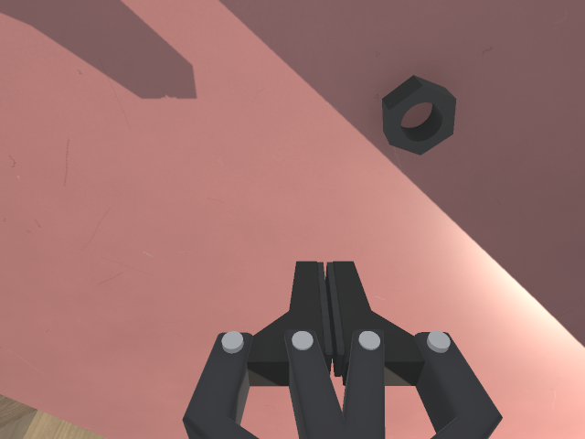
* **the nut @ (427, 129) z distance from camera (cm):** 11.8
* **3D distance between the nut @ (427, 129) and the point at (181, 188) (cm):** 8.7
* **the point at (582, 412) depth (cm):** 24.6
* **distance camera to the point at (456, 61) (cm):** 11.0
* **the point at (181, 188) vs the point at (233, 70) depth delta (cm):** 2.5
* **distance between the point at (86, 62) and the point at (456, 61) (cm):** 10.9
